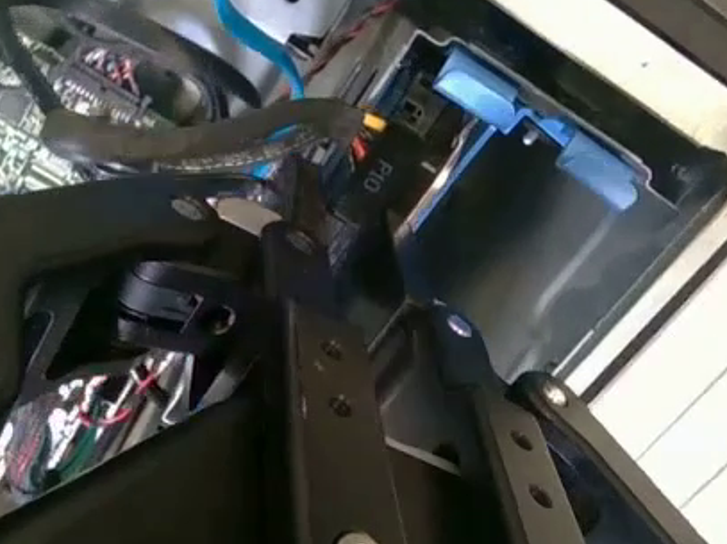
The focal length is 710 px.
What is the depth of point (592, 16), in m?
0.123
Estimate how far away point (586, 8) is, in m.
0.122
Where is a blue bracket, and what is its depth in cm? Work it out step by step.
Location: (474, 86)
Edges: (443, 65), (637, 193)
Span in the image = √((637 − 443)² + (193 − 65)²) = 232 px
Real span ≈ 4.7 cm
Distance from the camera = focal length × real span / span in the image = 710 × 4.7 / 232 = 14.4 cm
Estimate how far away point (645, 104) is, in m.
0.128
